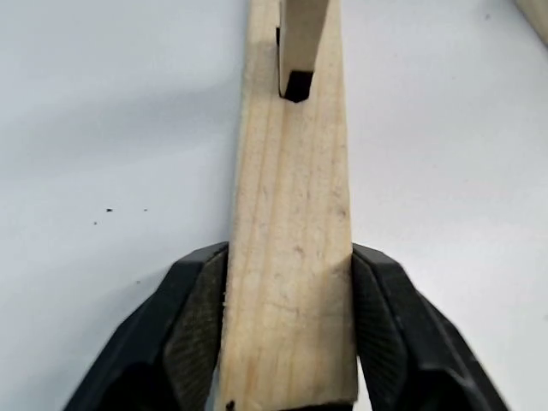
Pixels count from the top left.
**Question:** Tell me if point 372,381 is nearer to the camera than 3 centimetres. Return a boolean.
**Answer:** false

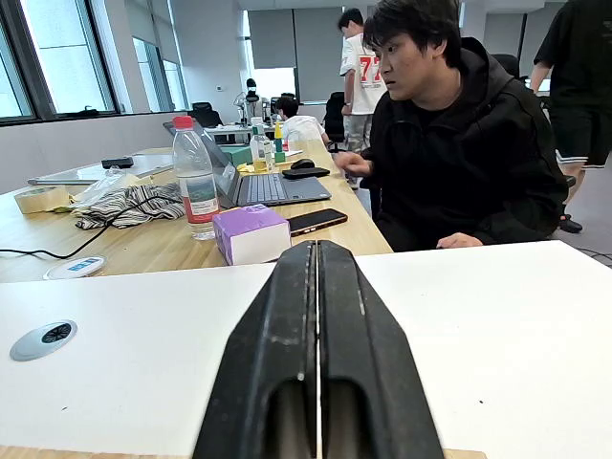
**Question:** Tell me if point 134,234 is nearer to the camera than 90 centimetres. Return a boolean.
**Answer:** true

